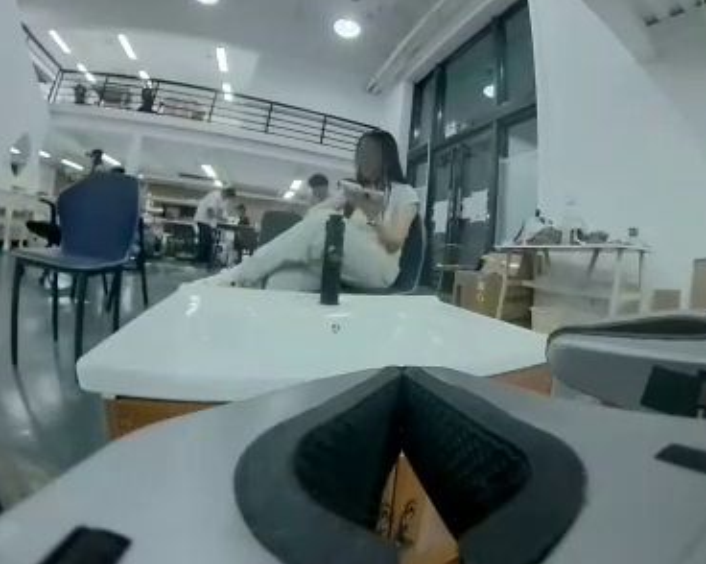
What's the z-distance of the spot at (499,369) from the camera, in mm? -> 353 millimetres
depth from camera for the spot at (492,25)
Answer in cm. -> 297 centimetres
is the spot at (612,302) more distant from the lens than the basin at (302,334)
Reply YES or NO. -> YES
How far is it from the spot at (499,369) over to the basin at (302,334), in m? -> 0.27 metres
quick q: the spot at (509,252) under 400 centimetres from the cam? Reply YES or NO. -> YES
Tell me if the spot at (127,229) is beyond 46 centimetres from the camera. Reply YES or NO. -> YES
